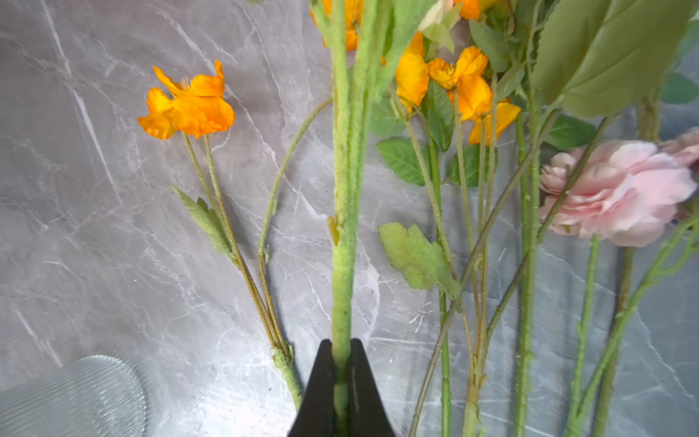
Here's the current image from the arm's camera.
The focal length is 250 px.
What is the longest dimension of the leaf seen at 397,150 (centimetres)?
4.0 cm
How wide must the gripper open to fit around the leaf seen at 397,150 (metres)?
0.024 m
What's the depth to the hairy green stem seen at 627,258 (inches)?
7.4 in
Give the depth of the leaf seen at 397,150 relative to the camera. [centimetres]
21.2 cm
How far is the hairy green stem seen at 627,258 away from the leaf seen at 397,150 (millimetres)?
192 mm
